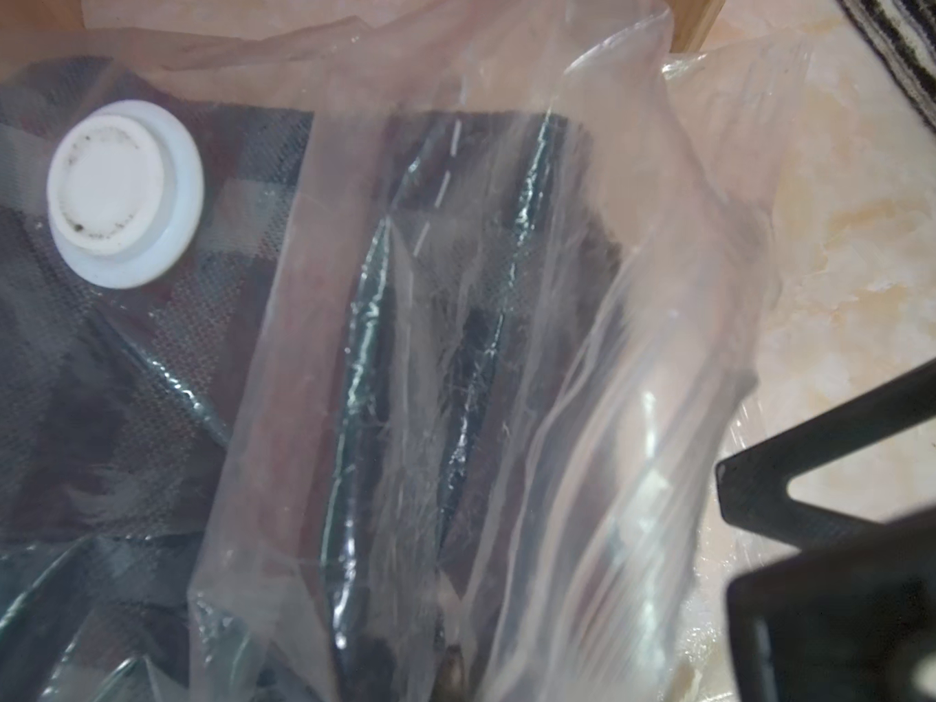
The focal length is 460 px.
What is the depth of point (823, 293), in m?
0.271
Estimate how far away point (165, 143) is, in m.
0.122
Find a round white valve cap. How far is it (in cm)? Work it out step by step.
Position in the image: (126, 164)
Edge pixels: (47, 194), (203, 194)
Size in the image = 203 - 47 = 156 px
Physical size: about 4.2 cm
Distance from the camera = focal length * physical size / size in the image = 460 * 4.2 / 156 = 12.4 cm
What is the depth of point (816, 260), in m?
0.276
